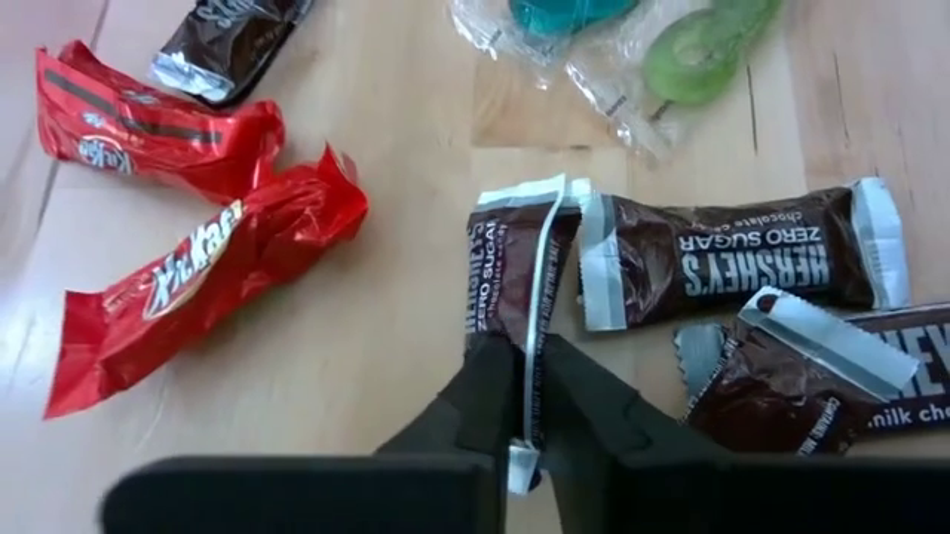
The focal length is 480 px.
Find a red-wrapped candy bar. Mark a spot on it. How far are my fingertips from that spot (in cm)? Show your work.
Where the fingertips would meet: pixel (523, 355), depth ≈ 11.0 cm
Red-wrapped candy bar: pixel (256, 246), depth ≈ 11.3 cm
Forward = object depth - fingertip depth = 11.3 - 11.0 = 0.3 cm
Right of the fingertips ≈ -6.3 cm
Down from the fingertips ≈ -2.5 cm
Total distance = √(forward² + right² + down²) = √(0.3² + (-6.3)² + (-2.5)²) = 6.8 cm
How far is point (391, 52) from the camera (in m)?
0.148
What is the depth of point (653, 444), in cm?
6.0
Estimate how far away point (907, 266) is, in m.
0.116
